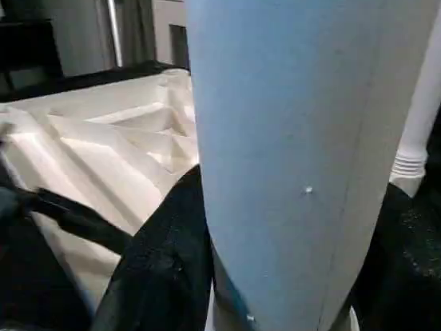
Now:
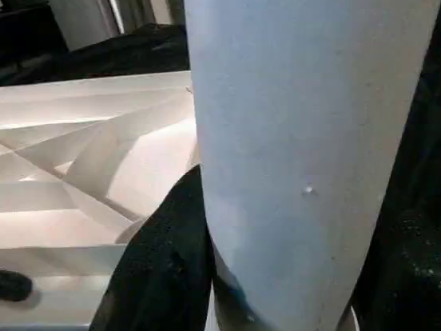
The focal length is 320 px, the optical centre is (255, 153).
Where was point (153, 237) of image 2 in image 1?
on the gripper
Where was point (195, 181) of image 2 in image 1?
on the gripper
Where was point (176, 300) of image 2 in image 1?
on the gripper
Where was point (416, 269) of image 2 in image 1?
on the gripper
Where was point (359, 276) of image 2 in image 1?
on the gripper
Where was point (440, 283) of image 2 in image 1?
on the gripper
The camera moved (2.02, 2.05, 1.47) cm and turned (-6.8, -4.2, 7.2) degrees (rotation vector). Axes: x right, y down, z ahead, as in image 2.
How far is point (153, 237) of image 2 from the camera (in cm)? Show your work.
In image 1: it moves with the camera, so can't triangulate
Depth ≈ 6.5 cm
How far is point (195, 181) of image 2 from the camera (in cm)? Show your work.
In image 1: it moves with the camera, so can't triangulate
Depth ≈ 8.3 cm
